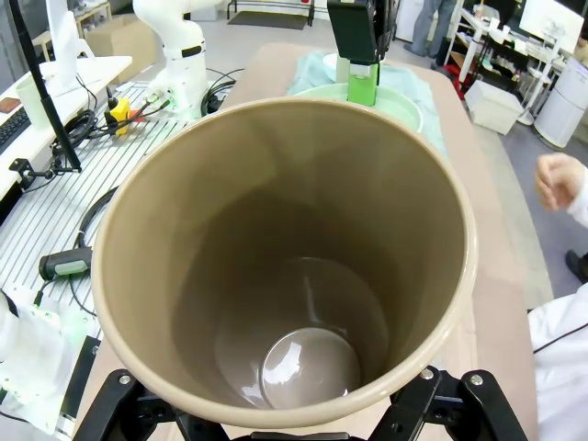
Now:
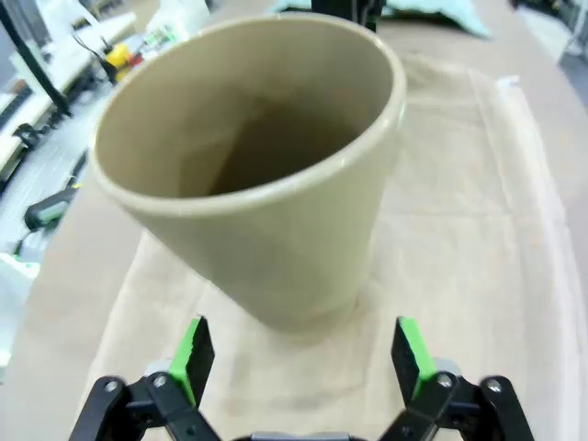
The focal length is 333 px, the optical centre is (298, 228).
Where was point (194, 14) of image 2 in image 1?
[195, 82]
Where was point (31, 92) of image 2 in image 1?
[28, 122]
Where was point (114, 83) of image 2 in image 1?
[114, 138]
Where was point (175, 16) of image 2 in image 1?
[178, 79]
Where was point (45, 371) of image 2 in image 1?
hidden
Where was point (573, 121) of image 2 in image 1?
[498, 249]
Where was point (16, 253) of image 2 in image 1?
[37, 302]
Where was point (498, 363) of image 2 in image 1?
hidden
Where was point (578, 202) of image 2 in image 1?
[487, 314]
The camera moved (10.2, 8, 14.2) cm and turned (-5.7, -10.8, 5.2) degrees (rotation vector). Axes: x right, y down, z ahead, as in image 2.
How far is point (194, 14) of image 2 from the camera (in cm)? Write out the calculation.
Match in image 1: (195, 82)
Lens distortion: too large to triangulate
Estimated depth ≈ 70.2 cm
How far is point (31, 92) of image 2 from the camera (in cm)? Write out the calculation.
Match in image 1: (28, 122)
Lens distortion: too large to triangulate
Estimated depth ≈ 73.6 cm
